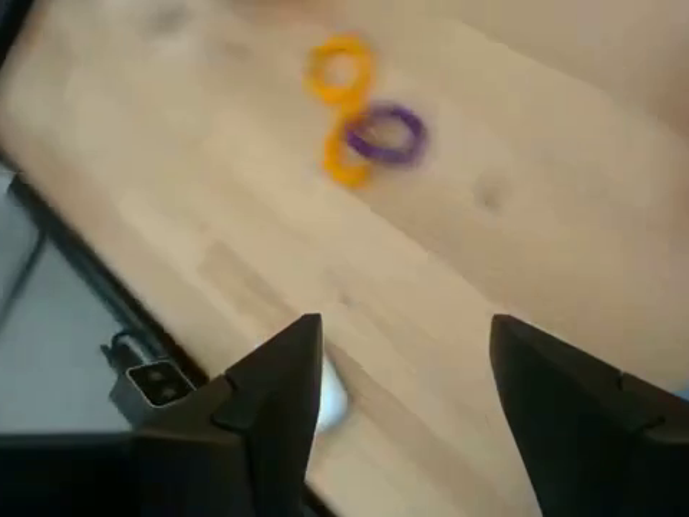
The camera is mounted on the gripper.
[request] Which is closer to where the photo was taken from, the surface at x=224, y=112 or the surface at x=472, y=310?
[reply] the surface at x=472, y=310
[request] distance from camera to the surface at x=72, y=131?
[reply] 0.477 metres
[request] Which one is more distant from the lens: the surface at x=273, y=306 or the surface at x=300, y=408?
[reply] the surface at x=273, y=306
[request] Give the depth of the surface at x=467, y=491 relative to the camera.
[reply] 0.298 metres
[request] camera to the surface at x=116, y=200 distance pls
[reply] 0.442 metres
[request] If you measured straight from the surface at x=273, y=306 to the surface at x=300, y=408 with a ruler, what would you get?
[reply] 0.285 metres
